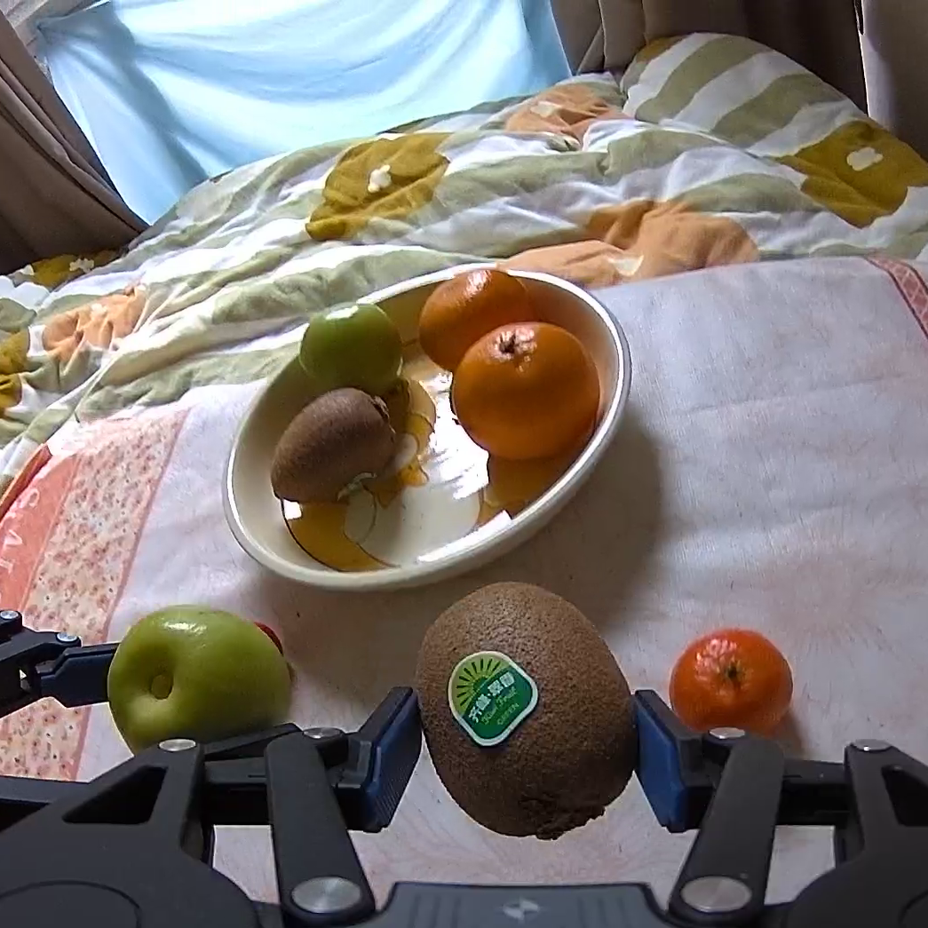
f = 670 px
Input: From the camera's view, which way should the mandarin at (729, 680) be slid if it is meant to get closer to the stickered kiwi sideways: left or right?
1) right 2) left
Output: 2) left
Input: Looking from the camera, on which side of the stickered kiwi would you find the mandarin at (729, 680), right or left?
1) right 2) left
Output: 1) right
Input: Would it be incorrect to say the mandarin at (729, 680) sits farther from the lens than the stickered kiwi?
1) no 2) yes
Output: 1) no
